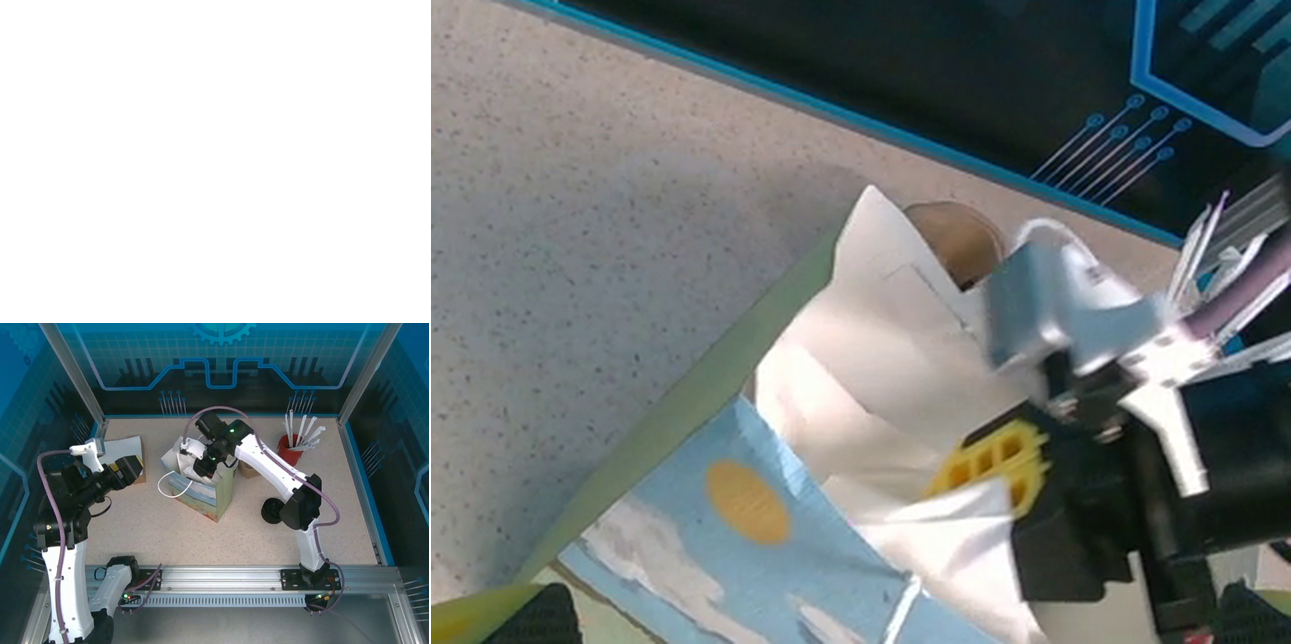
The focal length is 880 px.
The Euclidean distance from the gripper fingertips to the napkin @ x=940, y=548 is 0.211 m.
